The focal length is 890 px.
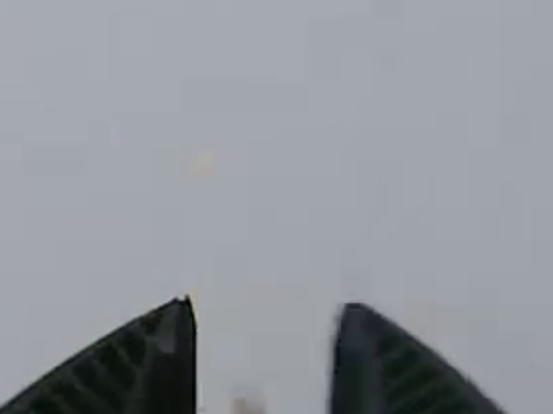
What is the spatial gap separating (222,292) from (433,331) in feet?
0.33

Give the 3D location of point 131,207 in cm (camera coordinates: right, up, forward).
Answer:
(-7.0, 0.0, 43.1)

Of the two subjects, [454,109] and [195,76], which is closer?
[454,109]

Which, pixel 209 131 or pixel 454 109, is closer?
pixel 454 109

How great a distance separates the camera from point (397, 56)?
0.34m

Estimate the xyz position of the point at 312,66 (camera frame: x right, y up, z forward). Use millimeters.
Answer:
(15, 57, 361)

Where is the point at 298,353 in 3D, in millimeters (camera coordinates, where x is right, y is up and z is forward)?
(10, -67, 417)

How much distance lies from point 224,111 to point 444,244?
4.32 inches

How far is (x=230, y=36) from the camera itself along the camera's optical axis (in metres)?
0.37

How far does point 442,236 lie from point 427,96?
0.06m

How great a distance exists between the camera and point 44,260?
18.44 inches

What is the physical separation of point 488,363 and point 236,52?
0.17 m

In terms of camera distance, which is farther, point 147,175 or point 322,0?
point 147,175

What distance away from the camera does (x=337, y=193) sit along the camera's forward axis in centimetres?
37.9

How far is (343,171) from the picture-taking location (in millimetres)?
373

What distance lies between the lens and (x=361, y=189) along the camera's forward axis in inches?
14.68

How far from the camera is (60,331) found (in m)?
0.48

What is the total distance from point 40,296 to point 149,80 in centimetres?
14.8

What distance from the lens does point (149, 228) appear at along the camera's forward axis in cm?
43.0

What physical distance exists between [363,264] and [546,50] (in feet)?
0.40

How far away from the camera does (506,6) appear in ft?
1.04
